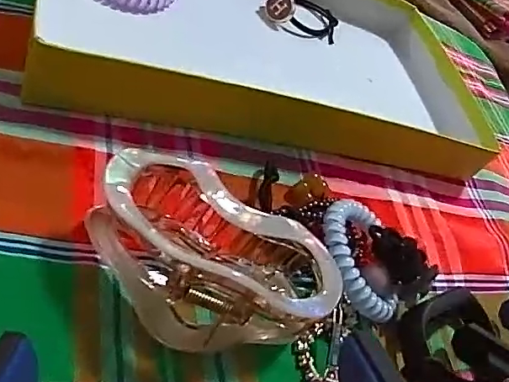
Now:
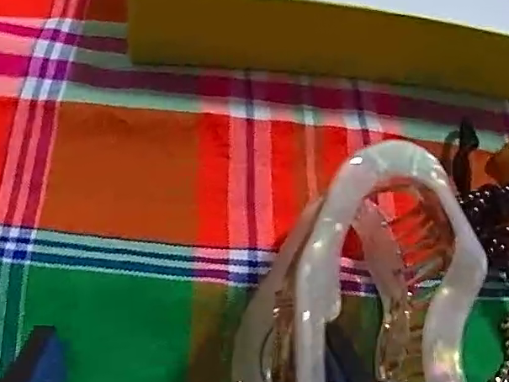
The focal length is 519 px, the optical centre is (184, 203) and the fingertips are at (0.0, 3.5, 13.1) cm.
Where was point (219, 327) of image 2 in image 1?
[95, 299]
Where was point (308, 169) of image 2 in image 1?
[151, 191]
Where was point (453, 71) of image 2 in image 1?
[263, 126]
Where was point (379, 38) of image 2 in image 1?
[205, 98]
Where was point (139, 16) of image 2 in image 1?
[34, 68]
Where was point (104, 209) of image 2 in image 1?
[5, 210]
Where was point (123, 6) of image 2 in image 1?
[21, 58]
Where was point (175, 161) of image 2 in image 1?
[56, 179]
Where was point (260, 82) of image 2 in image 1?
[117, 126]
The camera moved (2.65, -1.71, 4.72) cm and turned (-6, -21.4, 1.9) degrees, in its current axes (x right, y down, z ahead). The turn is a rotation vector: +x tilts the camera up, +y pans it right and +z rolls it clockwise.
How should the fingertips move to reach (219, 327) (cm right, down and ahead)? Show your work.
Same point in image 1: (95, 299)
Lens distortion: small
With the camera's turn undone = (95, 299) rotated by (6, 21.4, -1.9) degrees = (294, 243)
Disparity in y = 243 - 327 = -84 px
Pixels from centre = 243 - 203 = 40 px
Depth = (focal length × move down - pixels from centre × move ahead) / disparity = (519 × (-1.71) - 40 × 4.72) / (-84) = (-887.49 - 188.8) / (-84) = -1076.29 / (-84) = 12.8 cm
Right of the camera = (x - centre x) × depth / focal length = (219 - 184) × 12.8 / 519 = 0.9 cm
Down from the camera = (y - centre y) × depth / focal length = (327 - 203) × 12.8 / 519 = 3.1 cm
From the fingertips = (right, down, depth) - fingertips = (0.9, 3.1, 12.8) - (0.0, 3.5, 13.1) = (0.9, -0.4, -0.3) cm
If I closed now, would that point be between the fingertips? yes
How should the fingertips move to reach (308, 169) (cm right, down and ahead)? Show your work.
Same point in image 1: (151, 191)
Lens distortion: small
With the camera's turn undone = (151, 191) rotated by (6, 21.4, -1.9) degrees = (350, 132)
Disparity in x = 350 - 308 = 42 px
Pixels from centre = 350 - 184 = 166 px
Depth = (focal length × move right - pixels from centre × move ahead) / disparity = (519 × 2.65 - 166 × 4.72) / 42 = (1375.35 - 783.52) / 42 = 591.83 / 42 = 14.1 cm
Right of the camera = (x - centre x) × depth / focal length = (308 - 184) × 14.1 / 519 = 3.4 cm
Down from the camera = (y - centre y) × depth / focal length = (169 - 203) × 14.1 / 519 = -0.9 cm
From the fingertips = (right, down, depth) - fingertips = (3.4, -0.9, 14.1) - (0.0, 3.5, 13.1) = (3.4, -4.4, 1.0) cm
If I closed now, would that point be between the fingertips? no
